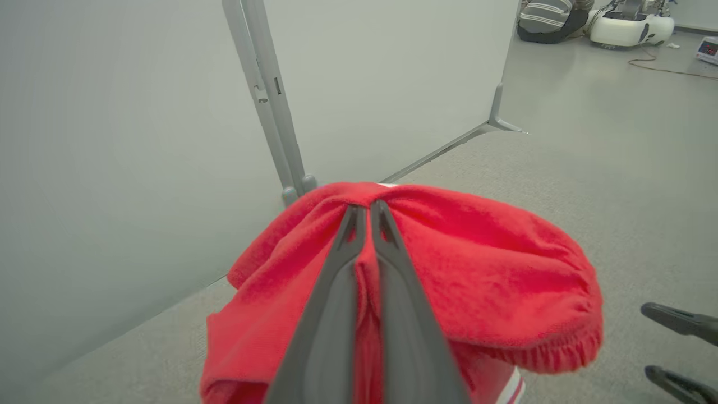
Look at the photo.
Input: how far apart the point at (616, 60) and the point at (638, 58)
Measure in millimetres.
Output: Approximately 190 millimetres
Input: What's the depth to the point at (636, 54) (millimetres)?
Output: Approximately 2094 millimetres
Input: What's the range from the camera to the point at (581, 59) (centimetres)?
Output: Approximately 211.7 centimetres
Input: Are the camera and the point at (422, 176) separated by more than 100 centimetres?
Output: No
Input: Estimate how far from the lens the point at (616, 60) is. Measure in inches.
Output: Approximately 80.8 inches
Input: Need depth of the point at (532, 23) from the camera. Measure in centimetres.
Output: Approximately 227.5 centimetres
